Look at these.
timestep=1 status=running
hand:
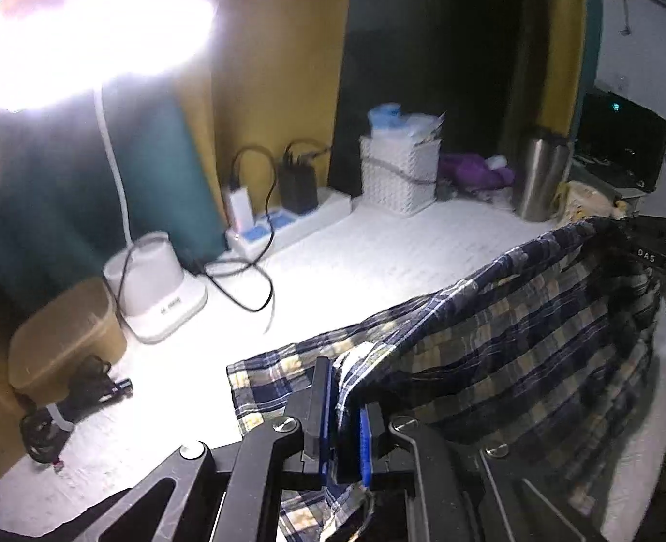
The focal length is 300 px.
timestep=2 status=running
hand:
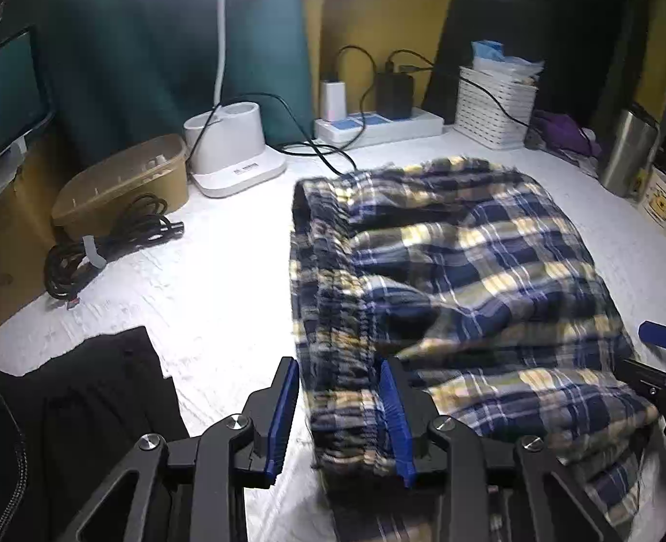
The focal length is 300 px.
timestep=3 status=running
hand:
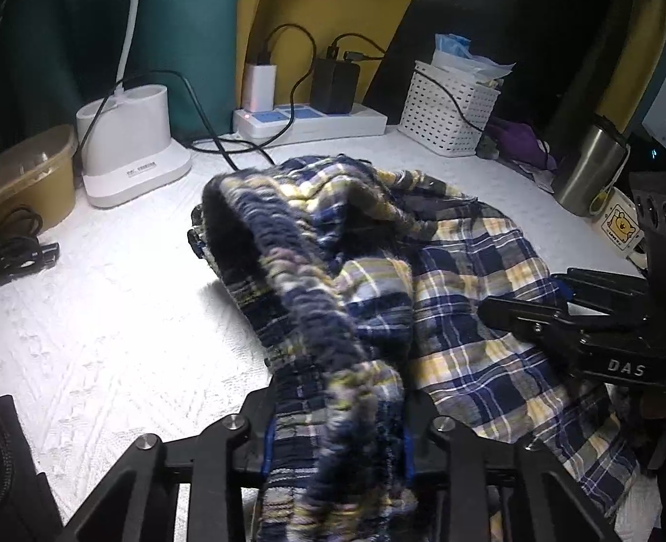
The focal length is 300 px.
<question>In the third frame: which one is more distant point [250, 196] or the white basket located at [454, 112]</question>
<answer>My answer is the white basket located at [454, 112].</answer>
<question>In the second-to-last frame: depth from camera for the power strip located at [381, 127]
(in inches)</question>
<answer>Depth: 14.4 inches.</answer>
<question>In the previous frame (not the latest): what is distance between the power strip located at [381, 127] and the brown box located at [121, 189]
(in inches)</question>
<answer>approx 12.7 inches</answer>
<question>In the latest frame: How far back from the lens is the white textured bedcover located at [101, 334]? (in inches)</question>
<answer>Maybe 4.7 inches.</answer>
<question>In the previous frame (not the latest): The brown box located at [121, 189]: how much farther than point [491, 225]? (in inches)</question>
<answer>The brown box located at [121, 189] sits 1.8 inches further back.</answer>
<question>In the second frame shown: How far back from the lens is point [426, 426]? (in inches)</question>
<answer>Roughly 2.8 inches.</answer>
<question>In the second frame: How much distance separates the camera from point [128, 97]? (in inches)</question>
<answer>About 9.5 inches from the camera.</answer>
